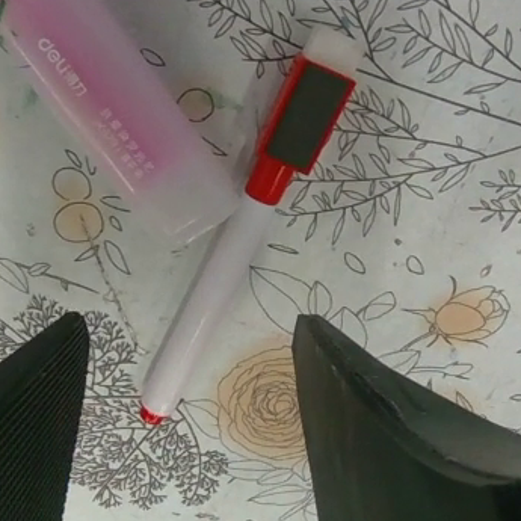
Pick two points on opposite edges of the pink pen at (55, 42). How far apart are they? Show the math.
Physical span ≈ 2.0 cm
Endpoints: (29, 64), (103, 4)
Span in the image = √((103 - 29)² + (64 - 4)²) = 95 px
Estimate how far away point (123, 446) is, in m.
0.194
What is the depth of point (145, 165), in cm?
14.6
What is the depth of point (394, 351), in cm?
17.8
